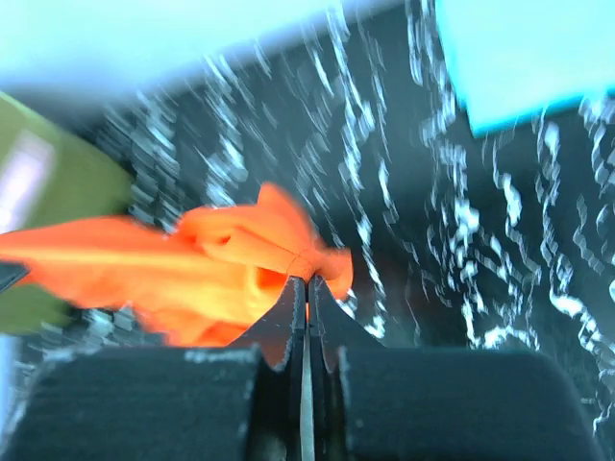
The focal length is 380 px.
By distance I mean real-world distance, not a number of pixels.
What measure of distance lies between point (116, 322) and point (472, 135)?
622 millimetres

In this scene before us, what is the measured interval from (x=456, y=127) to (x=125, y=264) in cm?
42.4

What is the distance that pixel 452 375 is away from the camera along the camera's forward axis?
0.03 metres

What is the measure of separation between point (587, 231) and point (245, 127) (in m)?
0.49

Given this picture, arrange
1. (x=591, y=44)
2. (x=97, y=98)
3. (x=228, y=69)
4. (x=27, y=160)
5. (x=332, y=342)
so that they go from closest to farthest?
(x=332, y=342) → (x=591, y=44) → (x=27, y=160) → (x=228, y=69) → (x=97, y=98)

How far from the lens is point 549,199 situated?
0.42 meters

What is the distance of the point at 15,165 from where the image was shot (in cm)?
51.5

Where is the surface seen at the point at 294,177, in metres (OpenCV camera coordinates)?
(-0.025, -0.085, 0.557)

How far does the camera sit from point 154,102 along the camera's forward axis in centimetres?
70.6

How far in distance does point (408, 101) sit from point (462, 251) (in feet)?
0.71

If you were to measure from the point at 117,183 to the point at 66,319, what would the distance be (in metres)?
0.27

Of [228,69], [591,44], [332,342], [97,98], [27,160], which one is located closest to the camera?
[332,342]

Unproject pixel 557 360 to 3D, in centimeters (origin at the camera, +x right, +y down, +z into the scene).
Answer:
(26.0, 13.3, 39.3)

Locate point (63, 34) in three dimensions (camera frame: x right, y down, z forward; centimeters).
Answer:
(-36.8, -29.9, 55.4)

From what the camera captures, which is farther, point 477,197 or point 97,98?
point 97,98

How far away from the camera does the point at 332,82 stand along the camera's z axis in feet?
1.85

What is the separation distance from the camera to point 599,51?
41.4 centimetres

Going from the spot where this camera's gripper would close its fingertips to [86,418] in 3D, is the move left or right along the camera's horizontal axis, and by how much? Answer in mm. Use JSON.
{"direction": "left", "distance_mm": 16}

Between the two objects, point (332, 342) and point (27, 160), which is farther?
point (27, 160)

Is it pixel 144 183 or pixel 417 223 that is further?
pixel 144 183

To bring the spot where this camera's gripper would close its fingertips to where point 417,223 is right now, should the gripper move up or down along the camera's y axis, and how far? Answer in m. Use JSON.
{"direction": "up", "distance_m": 0.034}

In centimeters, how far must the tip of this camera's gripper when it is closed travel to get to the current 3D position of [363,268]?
35.0

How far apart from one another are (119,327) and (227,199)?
0.943 ft

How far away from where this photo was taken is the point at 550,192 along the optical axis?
0.42 m

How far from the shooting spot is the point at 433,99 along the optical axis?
499 mm

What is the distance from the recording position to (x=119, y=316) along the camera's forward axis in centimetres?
63.6

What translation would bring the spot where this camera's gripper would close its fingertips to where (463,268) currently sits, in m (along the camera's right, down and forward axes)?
(0.183, 0.021, 0.296)
